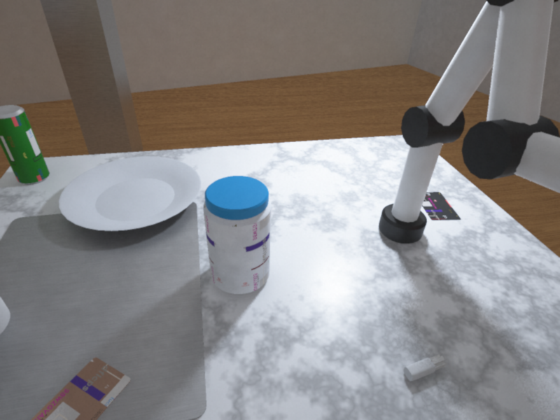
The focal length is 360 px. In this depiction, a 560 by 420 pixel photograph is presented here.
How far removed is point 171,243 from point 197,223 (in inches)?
2.35

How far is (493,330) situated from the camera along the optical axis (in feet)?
1.449

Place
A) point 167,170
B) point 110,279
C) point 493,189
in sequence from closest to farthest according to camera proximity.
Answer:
point 110,279 < point 167,170 < point 493,189

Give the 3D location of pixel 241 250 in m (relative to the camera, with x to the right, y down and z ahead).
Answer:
(-0.046, 0.047, 0.420)

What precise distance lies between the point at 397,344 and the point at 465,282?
0.515 feet

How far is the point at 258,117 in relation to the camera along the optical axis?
256.9cm

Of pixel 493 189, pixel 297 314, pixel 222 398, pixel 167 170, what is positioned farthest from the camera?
pixel 493 189

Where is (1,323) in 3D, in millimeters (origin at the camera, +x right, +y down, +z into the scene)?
(-321, 131, 412)

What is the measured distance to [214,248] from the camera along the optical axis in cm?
43.0

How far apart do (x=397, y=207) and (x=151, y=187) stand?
432 mm

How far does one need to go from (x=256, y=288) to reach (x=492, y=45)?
382 millimetres

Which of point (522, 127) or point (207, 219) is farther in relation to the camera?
point (207, 219)

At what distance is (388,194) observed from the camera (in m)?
0.677

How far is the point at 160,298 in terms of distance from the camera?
46.0 centimetres

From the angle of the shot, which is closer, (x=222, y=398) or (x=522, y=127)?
(x=522, y=127)

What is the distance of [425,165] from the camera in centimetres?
49.3

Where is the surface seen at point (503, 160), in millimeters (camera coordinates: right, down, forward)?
(195, -43, 311)

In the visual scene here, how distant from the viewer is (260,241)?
42.6 centimetres

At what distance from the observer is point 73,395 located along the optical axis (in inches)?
14.14

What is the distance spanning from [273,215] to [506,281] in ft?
1.185

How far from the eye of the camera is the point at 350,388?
0.377 m

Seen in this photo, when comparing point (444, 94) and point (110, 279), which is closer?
point (444, 94)

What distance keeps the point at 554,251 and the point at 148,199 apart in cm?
166.0
